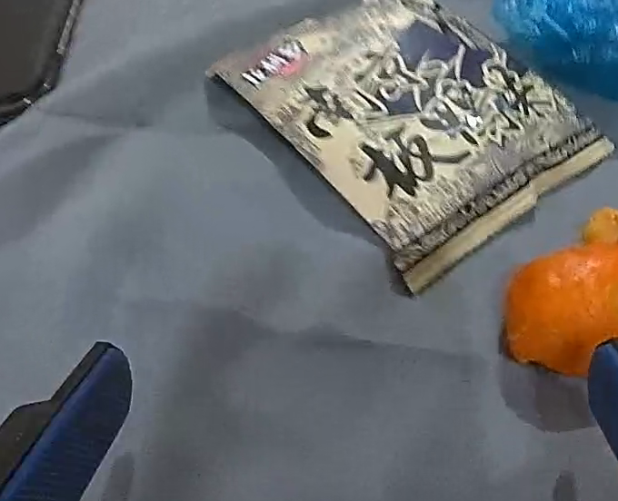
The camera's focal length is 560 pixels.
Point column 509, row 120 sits 169 mm from the camera.
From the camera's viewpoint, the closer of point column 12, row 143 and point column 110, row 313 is point column 110, row 313.
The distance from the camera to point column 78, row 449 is 91 mm.
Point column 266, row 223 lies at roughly 168 mm from the camera.
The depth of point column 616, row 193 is 167 mm.
